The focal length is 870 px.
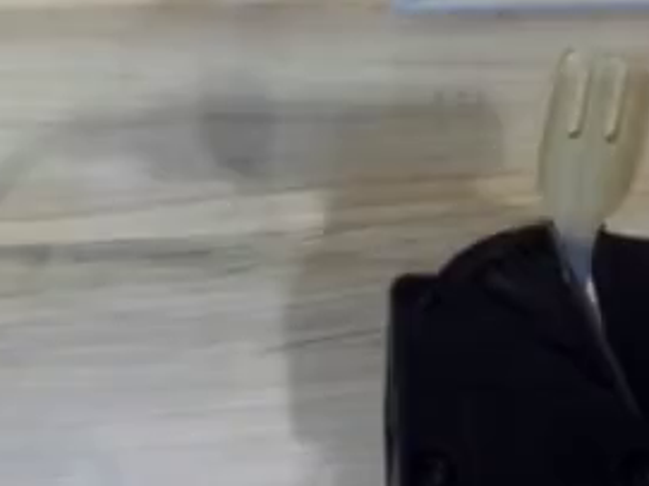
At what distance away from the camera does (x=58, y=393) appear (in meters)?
0.34

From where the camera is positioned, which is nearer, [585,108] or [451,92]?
[585,108]

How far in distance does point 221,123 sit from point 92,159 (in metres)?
0.05

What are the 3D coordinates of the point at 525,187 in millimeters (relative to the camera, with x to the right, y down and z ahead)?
(83, -23, 352)

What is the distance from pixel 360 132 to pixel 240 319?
88mm

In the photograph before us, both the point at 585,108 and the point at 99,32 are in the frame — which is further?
the point at 99,32

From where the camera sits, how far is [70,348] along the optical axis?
343 millimetres

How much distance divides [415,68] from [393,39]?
0.01 metres

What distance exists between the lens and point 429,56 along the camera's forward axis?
350mm

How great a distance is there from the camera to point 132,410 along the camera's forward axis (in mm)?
345

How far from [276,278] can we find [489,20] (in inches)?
5.38

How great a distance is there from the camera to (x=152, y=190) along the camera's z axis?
1.130 ft

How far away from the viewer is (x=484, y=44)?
1.150 feet

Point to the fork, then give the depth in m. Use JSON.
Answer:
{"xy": [595, 156], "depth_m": 0.184}

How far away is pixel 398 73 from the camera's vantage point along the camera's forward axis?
0.35 meters

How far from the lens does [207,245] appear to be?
1.134 ft

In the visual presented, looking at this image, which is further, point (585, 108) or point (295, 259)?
point (295, 259)

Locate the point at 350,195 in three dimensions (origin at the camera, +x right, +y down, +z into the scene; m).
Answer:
(0.011, -0.019, 0.348)
